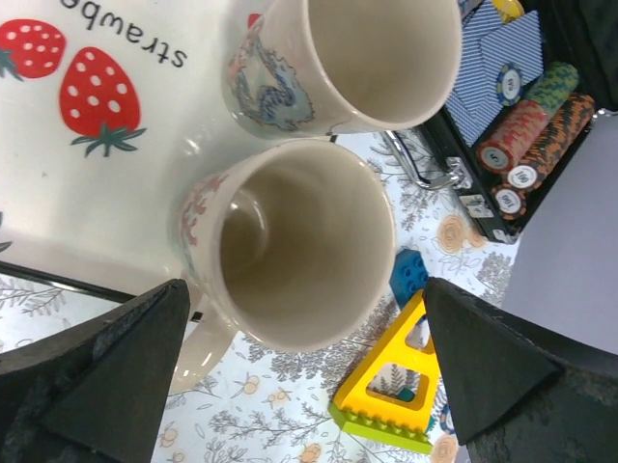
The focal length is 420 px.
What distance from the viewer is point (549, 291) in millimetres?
462

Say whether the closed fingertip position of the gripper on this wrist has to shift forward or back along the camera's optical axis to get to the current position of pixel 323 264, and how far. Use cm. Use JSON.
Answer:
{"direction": "forward", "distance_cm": 8.8}

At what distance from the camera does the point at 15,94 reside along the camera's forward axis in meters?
0.237

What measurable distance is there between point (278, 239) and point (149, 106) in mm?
122

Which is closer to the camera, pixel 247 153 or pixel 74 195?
pixel 74 195

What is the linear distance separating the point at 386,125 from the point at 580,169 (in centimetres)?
39.8

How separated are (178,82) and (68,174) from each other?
0.092 m

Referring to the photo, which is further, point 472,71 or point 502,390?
point 472,71

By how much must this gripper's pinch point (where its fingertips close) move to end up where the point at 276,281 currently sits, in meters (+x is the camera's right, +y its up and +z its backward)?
(-0.019, -0.011, -0.110)

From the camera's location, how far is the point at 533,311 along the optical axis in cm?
46.8

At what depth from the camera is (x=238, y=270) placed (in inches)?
11.48

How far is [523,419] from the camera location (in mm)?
81

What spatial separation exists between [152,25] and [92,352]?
0.250 m

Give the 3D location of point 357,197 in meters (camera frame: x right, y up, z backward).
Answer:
(0.025, 0.017, -0.212)

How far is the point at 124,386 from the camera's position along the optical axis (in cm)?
9.8

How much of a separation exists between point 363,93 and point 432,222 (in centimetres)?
20.0

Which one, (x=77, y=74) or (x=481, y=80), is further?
(x=481, y=80)

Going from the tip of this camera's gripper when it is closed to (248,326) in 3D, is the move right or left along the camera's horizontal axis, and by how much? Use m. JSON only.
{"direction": "left", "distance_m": 0.022}

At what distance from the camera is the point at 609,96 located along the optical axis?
46.2 cm

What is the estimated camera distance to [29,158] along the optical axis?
24.3cm

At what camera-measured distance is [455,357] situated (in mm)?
119

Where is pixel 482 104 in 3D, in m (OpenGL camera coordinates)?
(0.164, 0.120, -0.395)

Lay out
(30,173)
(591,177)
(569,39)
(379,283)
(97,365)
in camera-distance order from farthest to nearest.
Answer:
(591,177), (569,39), (30,173), (379,283), (97,365)

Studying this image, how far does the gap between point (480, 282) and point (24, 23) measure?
447 mm

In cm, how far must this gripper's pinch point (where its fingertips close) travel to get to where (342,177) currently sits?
7.9

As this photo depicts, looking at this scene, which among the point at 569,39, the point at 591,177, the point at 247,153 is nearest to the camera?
the point at 247,153

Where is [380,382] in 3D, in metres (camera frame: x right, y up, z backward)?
(0.068, -0.143, -0.393)
